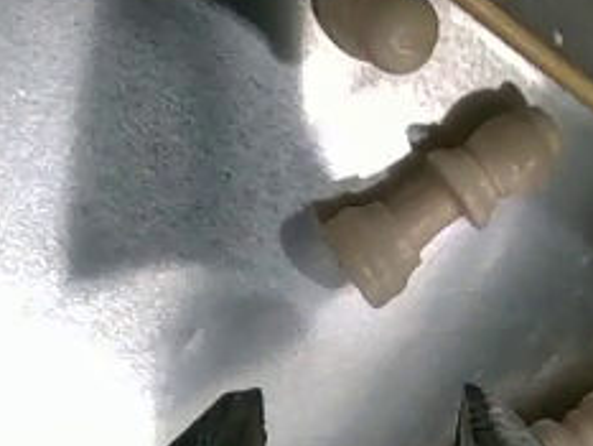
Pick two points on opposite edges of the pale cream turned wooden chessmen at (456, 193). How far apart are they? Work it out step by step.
Physical size ≈ 4.2 cm
Edge pixels: (344, 269), (556, 128)
Size in the image = √((556 - 344)² + (269 - 128)²) = 255 px
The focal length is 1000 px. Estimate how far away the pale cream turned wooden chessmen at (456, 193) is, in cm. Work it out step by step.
Distance = focal length · physical size / size in the image = 1000 · 4.2 / 255 = 16.5 cm
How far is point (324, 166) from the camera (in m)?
0.17
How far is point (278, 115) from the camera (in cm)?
16.4
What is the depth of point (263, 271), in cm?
17.5
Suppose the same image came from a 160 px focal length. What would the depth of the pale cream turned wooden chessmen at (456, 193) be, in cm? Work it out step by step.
Distance = focal length · physical size / size in the image = 160 · 4.2 / 255 = 2.6 cm
